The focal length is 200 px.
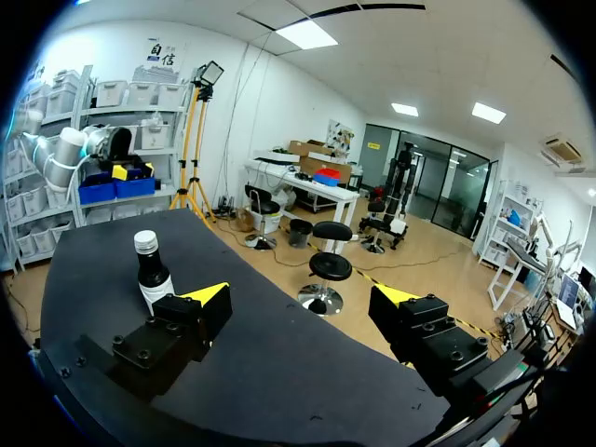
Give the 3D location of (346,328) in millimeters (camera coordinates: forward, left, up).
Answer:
(1234, -309, -742)

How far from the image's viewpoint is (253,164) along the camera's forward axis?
2322 mm

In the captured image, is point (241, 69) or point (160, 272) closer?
point (160, 272)

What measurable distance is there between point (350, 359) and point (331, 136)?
415.7 centimetres

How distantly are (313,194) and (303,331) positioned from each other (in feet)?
9.71

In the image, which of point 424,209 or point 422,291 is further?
point 424,209

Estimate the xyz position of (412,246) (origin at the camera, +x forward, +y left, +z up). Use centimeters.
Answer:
(273.4, -170.4, -35.1)

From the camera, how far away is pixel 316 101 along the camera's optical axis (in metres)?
3.15

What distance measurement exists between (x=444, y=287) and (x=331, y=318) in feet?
4.94

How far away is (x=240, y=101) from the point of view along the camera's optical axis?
216.4cm

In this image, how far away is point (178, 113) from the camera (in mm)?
1535

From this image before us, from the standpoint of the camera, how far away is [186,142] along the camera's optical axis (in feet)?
4.83

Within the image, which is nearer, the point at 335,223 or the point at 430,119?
the point at 335,223

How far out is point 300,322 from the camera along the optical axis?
1.239 feet

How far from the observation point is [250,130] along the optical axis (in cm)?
248.3

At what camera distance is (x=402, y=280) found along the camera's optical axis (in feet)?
6.09

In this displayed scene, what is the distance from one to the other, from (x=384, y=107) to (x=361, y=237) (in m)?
3.11

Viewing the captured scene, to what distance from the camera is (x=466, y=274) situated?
2.06 metres

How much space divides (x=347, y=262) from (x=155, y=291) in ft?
4.24

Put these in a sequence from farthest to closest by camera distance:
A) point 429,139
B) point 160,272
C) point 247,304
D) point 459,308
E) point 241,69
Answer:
point 429,139 → point 241,69 → point 459,308 → point 247,304 → point 160,272

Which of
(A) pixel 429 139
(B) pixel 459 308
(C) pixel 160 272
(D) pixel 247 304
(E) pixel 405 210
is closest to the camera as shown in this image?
(C) pixel 160 272

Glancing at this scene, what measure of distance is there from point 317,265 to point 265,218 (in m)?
1.02

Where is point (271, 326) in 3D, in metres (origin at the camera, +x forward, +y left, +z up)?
(0.357, 0.065, -0.208)
